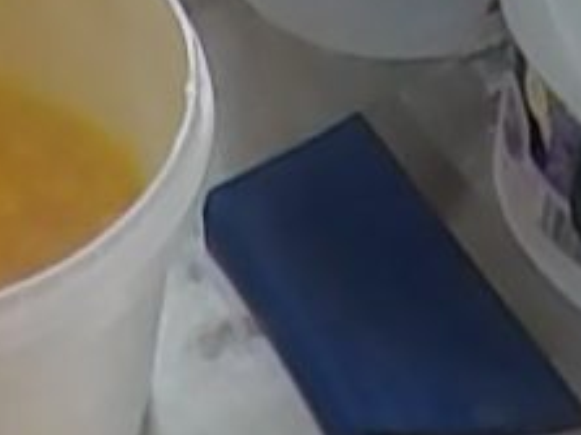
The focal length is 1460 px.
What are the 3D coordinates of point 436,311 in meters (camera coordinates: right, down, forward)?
(0.058, 0.037, 0.597)

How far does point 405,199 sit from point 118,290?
0.734 feet

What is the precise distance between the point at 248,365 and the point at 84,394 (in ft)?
0.473

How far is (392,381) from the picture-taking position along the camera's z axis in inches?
22.96

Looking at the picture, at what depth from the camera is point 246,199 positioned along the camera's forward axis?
2.043 ft

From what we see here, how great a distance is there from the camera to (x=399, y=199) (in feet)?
2.037

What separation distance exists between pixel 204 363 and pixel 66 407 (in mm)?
140

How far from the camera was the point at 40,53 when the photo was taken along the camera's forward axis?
1.763 ft

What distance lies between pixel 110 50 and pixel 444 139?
20.1 centimetres

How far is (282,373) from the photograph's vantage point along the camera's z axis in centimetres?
59.2

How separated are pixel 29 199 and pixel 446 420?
0.599 feet

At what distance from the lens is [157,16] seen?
531 millimetres

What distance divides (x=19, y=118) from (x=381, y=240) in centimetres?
16.0

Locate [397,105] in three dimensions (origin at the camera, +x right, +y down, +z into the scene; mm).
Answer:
(50, -52, 683)

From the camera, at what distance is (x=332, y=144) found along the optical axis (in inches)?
25.40

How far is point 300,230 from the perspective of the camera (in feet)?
2.033

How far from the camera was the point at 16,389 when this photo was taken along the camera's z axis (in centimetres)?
42.1

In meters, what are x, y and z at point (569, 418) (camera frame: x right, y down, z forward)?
(0.108, 0.078, 0.588)
